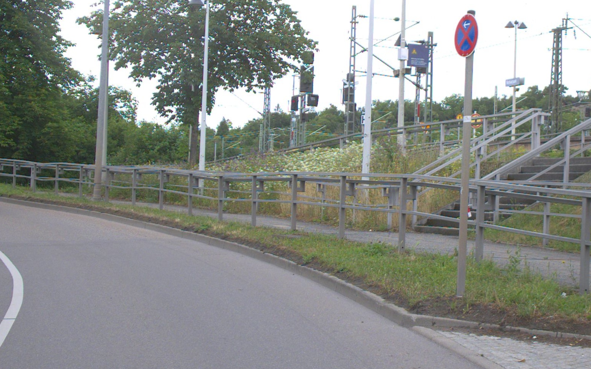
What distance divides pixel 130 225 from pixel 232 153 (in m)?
13.3

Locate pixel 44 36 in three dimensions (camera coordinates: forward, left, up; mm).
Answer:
(54325, 10368, 6075)

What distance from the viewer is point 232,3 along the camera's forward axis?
1616 inches

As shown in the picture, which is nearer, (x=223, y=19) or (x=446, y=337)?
(x=446, y=337)

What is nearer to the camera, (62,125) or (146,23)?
(146,23)

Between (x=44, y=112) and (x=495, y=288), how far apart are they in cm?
4252

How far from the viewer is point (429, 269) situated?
14909 mm

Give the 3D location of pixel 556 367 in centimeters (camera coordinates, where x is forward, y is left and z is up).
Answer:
(986, -196, -137)

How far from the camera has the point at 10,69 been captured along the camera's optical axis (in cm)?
5342

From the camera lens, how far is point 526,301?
12.2m

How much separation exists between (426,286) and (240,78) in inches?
1118

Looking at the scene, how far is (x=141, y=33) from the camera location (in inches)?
1664

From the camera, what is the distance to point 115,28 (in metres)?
42.8

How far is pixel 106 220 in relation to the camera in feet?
97.2

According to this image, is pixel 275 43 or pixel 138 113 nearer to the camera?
pixel 275 43

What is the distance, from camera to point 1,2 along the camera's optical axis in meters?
53.2

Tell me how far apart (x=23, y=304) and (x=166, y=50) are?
96.2ft

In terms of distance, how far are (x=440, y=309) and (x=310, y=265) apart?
5.29 meters

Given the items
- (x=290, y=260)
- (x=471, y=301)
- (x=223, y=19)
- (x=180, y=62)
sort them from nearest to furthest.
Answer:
(x=471, y=301)
(x=290, y=260)
(x=223, y=19)
(x=180, y=62)

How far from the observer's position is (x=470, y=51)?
1254 cm

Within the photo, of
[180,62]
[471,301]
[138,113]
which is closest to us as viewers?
[471,301]

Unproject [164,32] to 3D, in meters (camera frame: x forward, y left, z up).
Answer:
(43.26, 4.33, 4.99)

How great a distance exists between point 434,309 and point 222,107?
105 ft
